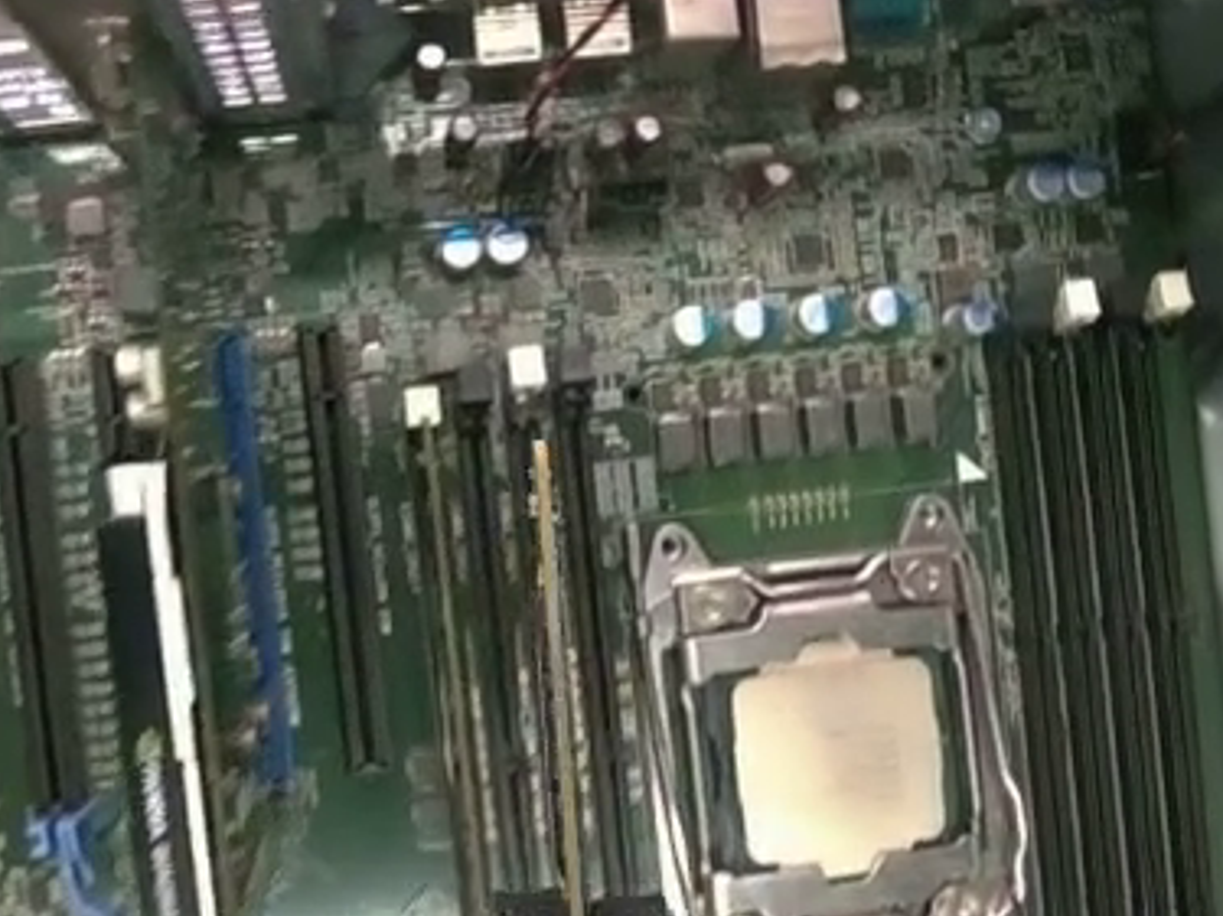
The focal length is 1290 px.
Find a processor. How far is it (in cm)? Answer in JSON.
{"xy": [839, 770], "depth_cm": 26.7}
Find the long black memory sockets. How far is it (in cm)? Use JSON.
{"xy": [500, 643], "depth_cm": 26.7}
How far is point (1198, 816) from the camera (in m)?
0.278
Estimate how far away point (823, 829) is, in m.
0.267
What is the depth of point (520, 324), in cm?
26.8
